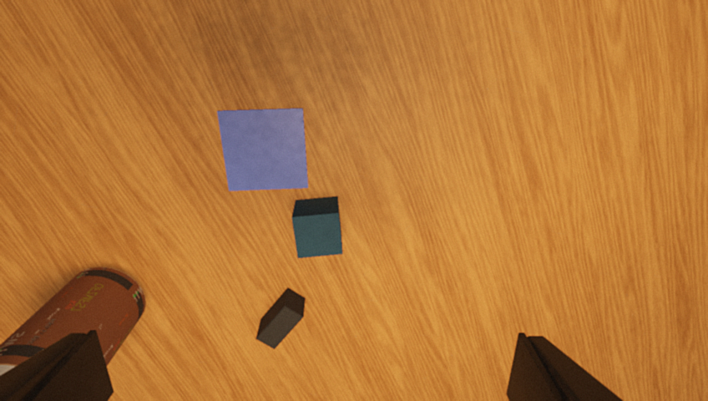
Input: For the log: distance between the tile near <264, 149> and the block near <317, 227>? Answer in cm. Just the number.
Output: 7.7
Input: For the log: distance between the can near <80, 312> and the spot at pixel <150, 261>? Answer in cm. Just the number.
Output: 6.8
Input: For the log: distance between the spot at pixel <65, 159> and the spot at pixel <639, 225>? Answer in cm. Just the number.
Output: 49.9
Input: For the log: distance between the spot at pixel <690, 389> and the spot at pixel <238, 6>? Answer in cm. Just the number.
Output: 60.5
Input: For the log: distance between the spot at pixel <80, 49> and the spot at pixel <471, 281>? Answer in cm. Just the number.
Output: 37.2
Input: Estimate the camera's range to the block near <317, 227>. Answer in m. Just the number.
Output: 0.309
